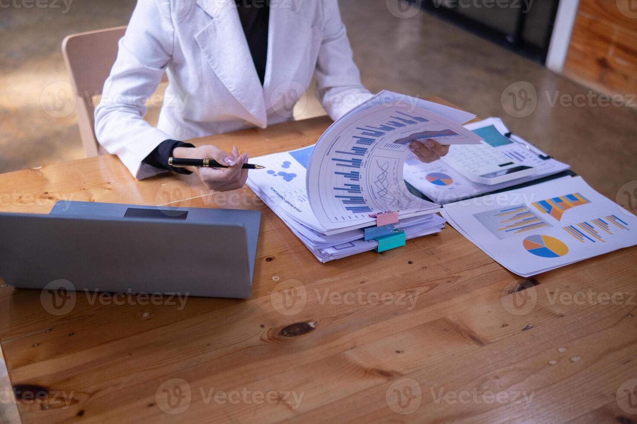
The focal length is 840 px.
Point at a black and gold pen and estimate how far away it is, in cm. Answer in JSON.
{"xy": [204, 162], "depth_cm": 119.4}
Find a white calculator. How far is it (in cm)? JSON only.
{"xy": [485, 163], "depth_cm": 131.9}
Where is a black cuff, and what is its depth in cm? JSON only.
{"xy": [164, 155], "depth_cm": 124.5}
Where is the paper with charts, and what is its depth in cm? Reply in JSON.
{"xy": [357, 165], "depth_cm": 115.2}
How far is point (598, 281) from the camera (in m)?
1.110
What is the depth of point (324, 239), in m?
1.137
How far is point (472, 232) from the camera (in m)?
1.190
